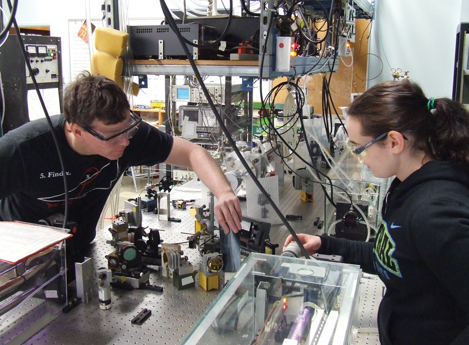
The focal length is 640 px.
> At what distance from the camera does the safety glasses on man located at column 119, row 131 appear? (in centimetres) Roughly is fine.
Approx. 193 centimetres.
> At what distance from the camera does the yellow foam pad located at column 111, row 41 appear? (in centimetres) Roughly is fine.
Approx. 216 centimetres.
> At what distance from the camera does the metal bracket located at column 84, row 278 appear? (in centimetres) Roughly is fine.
Approx. 180 centimetres.
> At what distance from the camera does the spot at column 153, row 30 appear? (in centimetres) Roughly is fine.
Approx. 221 centimetres.
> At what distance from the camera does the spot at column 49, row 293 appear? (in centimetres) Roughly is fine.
Approx. 175 centimetres.
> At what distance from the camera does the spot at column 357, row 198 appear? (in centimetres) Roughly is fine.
Approx. 231 centimetres.
